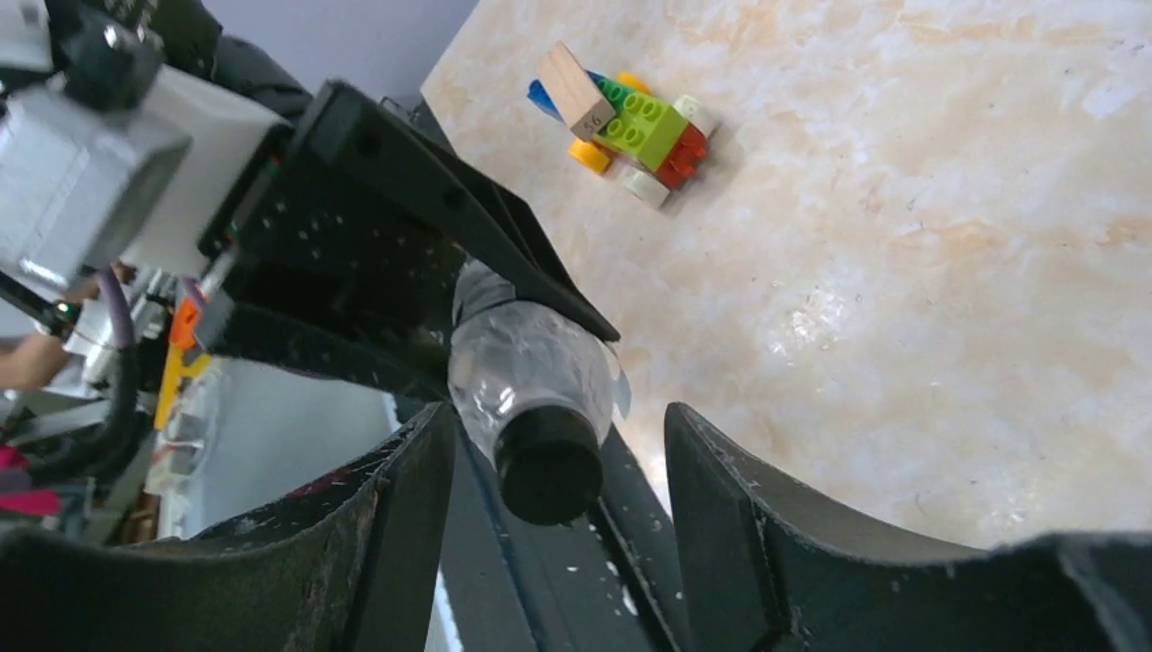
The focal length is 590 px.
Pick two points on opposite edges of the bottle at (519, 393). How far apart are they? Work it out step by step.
Actual span ≈ 5.6 cm
Edge pixels: (449, 387), (613, 401)
Apparent span = √((613 − 449)² + (401 − 387)²) = 165 px
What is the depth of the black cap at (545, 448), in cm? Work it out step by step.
Actual span ≈ 3.2 cm
Edge pixels: (537, 407), (560, 523)
Apparent span = √((560 − 537)² + (523 − 407)²) = 118 px
Distance = focal length × actual span ÷ apparent span = 590 × 3.2 ÷ 118 = 16.0 cm
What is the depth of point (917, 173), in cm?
25.6
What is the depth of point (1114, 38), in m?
0.222
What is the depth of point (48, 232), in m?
0.127
